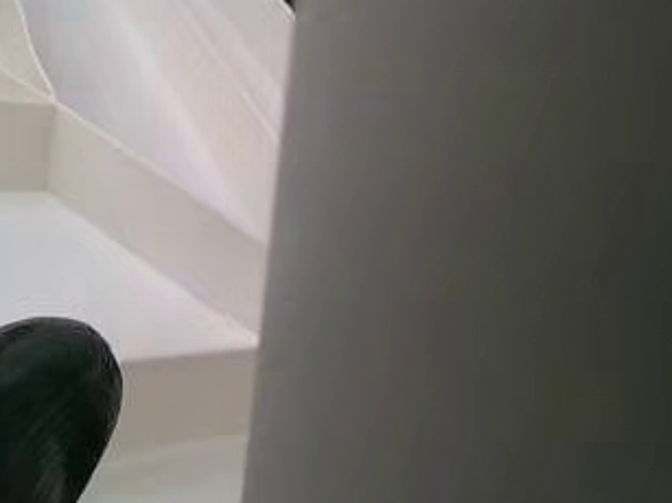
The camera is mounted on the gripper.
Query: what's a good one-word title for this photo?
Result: steps
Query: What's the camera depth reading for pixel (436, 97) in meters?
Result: 0.045m.
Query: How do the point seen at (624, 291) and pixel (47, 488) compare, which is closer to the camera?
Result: The point seen at (624, 291).
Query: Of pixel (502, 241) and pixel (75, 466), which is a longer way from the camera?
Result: Pixel (75, 466).
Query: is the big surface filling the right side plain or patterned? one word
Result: plain
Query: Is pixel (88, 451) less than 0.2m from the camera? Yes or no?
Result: Yes.
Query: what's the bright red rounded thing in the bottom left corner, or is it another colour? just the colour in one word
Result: black
